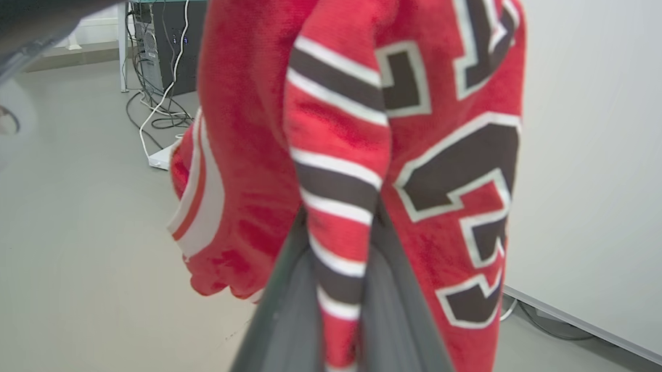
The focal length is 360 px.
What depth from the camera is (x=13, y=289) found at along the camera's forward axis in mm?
768

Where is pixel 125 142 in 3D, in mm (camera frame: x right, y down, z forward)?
(-776, -165, 1351)

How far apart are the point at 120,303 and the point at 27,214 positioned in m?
0.476

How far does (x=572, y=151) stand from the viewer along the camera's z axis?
561 mm

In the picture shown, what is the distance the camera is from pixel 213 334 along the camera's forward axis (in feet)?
2.317

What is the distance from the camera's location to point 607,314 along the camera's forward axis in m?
0.630

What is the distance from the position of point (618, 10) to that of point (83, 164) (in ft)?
4.774

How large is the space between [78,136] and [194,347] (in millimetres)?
1116

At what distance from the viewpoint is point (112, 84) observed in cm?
191.3

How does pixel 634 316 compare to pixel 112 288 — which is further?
pixel 112 288

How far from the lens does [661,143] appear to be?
48.2cm

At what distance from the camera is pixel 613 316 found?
0.624 meters

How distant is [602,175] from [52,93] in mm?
2268

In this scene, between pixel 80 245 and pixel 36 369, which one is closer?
pixel 36 369

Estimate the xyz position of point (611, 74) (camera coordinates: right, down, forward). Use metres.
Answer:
(0.414, -0.164, 0.486)

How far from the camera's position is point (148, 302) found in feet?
2.499

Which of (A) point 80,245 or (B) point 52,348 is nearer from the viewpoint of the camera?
(B) point 52,348

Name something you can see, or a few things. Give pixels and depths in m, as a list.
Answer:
- dark cabinet [167,41]: 1.600 m
